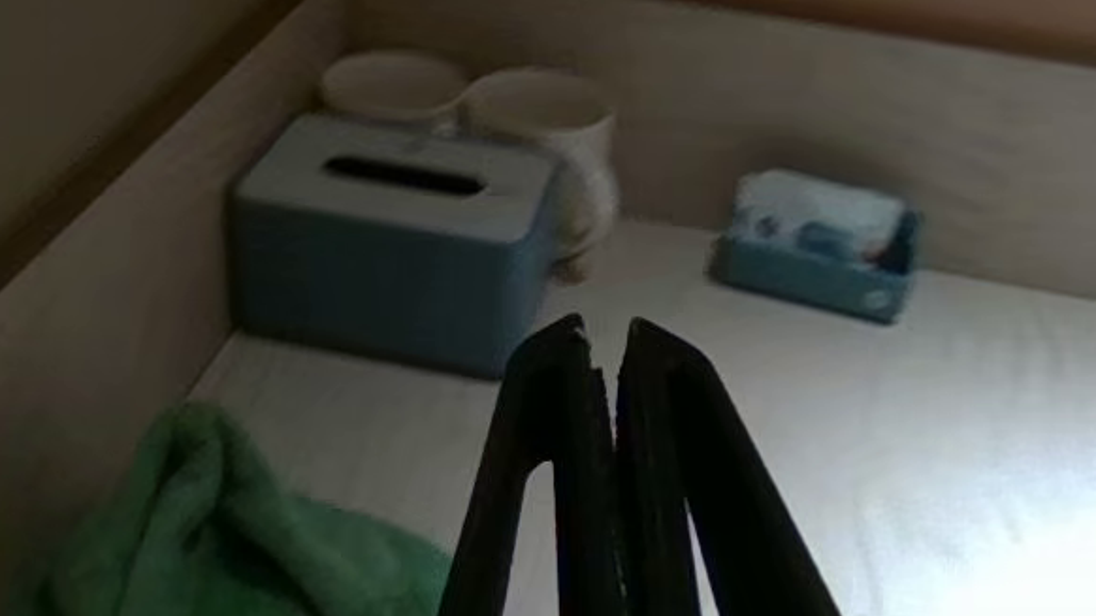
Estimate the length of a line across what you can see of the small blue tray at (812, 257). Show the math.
Physical span ≈ 12.1 cm
Edges: (716, 246), (914, 269)
Span in the image = √((914 - 716)² + (269 - 246)²) = 199 px
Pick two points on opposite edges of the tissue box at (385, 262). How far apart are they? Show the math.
Physical span ≈ 13.0 cm
Edges: (370, 356), (407, 129)
Span in the image = √((407 - 370)² + (356 - 129)²) = 230 px
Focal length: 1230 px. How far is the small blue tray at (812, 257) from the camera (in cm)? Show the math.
Depth = focal length × physical span / span in the image = 1230 × 12.1 / 199 = 74.8 cm
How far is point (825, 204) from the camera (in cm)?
74.3
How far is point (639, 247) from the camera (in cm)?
80.1
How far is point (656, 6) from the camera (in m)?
0.739
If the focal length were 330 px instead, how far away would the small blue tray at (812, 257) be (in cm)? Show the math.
Depth = focal length × physical span / span in the image = 330 × 12.1 / 199 = 20.1 cm
